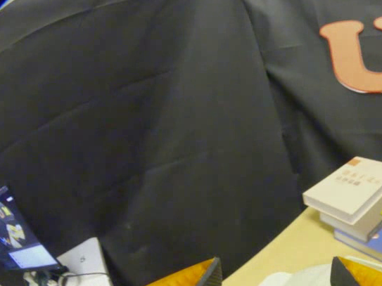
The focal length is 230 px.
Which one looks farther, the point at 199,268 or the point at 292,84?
the point at 292,84

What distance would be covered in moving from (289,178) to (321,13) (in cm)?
80.4

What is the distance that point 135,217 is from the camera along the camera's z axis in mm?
756

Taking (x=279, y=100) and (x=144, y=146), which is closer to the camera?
(x=144, y=146)

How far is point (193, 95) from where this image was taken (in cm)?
77.6

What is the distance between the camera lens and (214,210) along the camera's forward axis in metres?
0.83

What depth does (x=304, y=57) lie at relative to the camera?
0.72 meters

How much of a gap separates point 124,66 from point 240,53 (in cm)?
43.4

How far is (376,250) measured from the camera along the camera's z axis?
30.6 centimetres

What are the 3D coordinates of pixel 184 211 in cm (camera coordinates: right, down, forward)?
(-3.5, 27.7, 79.6)

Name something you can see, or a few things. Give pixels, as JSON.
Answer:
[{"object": "screen", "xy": [8, 230]}]

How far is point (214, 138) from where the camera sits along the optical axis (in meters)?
0.81

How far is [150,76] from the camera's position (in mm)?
733

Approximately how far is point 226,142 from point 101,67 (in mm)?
554

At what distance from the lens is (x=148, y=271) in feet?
2.52

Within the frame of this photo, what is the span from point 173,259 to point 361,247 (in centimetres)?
68.7

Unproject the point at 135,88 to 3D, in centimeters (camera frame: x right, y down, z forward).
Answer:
(-19.9, -20.4, 72.4)

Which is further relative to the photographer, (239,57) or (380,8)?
(239,57)
